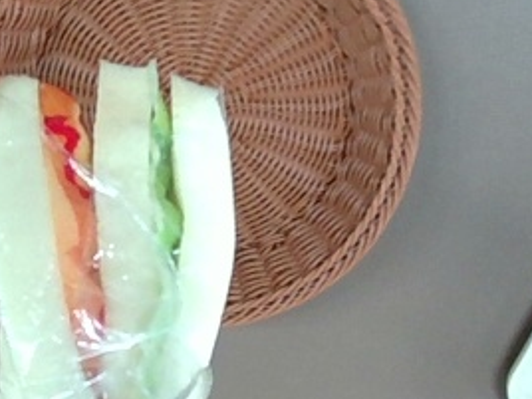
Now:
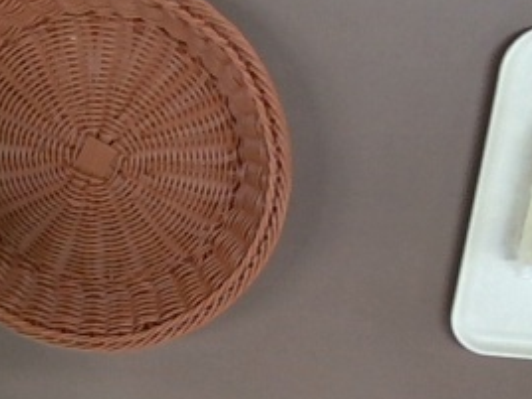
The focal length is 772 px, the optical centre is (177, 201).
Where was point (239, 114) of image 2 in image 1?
[362, 103]
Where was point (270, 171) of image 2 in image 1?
[387, 175]
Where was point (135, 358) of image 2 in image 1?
hidden
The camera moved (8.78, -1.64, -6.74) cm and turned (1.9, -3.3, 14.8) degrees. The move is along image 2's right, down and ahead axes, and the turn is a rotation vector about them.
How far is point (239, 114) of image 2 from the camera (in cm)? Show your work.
In image 1: (362, 103)
Lens distortion: small
Corrected for the turn = (362, 103) rotated by (-1.9, 3.3, -14.8) degrees = (380, 77)
Shift in x = 380 - 239 = 141 px
Pixels from centre = 380 - 177 = 203 px
Depth = (focal length * move right - pixels from centre * move ahead) / shift = (772 * 8.78 - 203 * (-6.74)) / 141 = (6778.16 - (-1368.22)) / 141 = 8146.38 / 141 = 57.8 cm
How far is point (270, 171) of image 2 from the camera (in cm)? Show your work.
In image 1: (387, 175)
Lens distortion: small
Corrected for the turn = (387, 175) rotated by (-1.9, 3.3, -14.8) degrees = (424, 141)
Shift in x = 424 - 270 = 154 px
Pixels from centre = 424 - 177 = 247 px
Depth = (focal length * move right - pixels from centre * move ahead) / shift = (772 * 8.78 - 247 * (-6.74)) / 154 = (6778.16 - (-1664.78)) / 154 = 8442.94 / 154 = 54.8 cm
